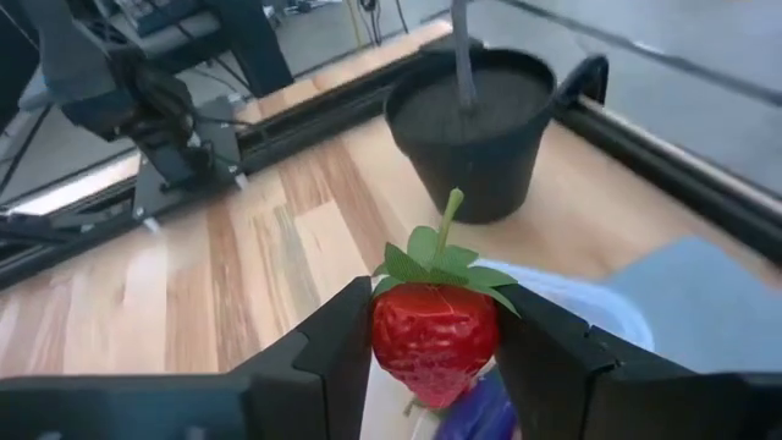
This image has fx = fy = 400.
Is a right pan the correct fix for the grey cloth located at (710,307) being off-centre?
(1) yes
(2) no
(1) yes

Which side of the photo is the grey cloth located at (710,307) not on, right or left?
(1) right
(2) left
(2) left

